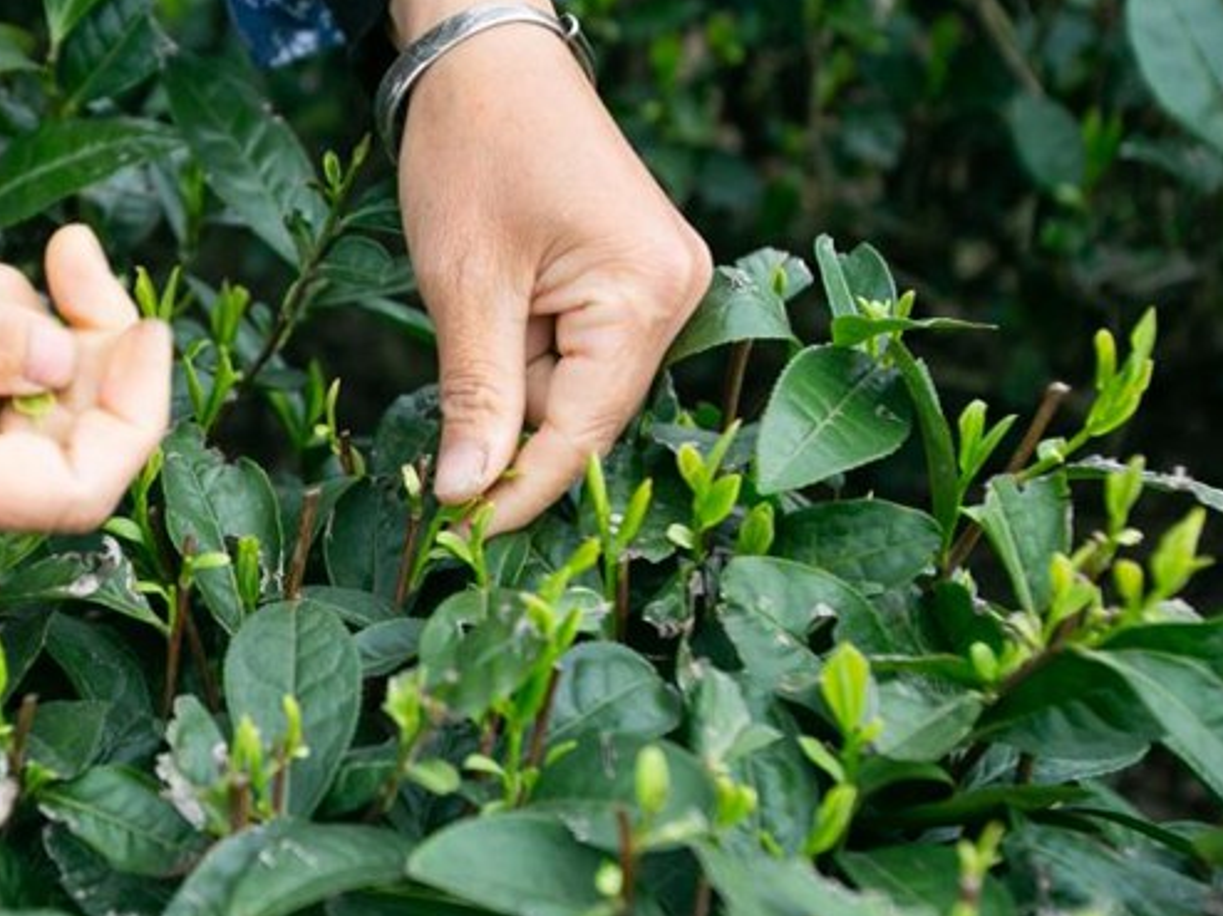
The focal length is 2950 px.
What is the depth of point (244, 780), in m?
0.72
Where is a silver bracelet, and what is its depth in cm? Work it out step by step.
Location: (452, 40)
Opposite edges: (375, 95), (571, 13)
Size in pixels = sqrt((571 - 375)^2 + (95 - 13)^2) = 212 px
True size: about 6.6 cm
Depth = focal length * true size / size in pixels = 2950 * 6.6 / 212 = 91.8 cm
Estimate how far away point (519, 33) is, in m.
0.91
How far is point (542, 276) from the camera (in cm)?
87.0
